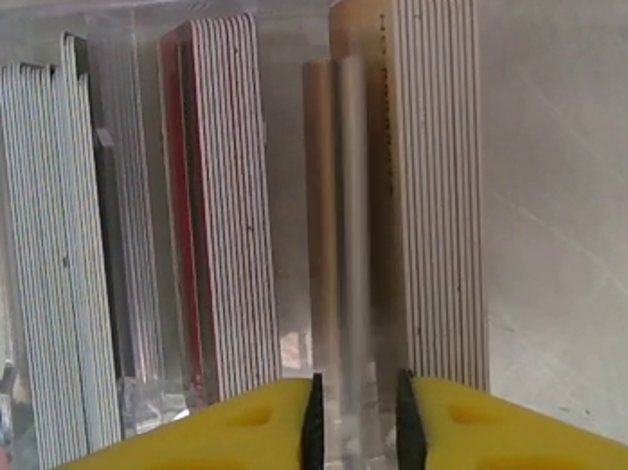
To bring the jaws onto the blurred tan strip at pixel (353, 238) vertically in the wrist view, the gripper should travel 0.5 in up.
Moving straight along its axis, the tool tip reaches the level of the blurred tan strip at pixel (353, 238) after 0.9 in.
